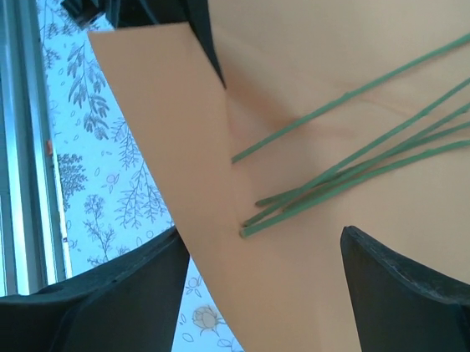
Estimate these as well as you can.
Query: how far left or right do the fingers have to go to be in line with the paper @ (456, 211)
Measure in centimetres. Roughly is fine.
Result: 17 cm to the right.
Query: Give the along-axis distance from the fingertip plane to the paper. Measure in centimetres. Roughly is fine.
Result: 9 cm.
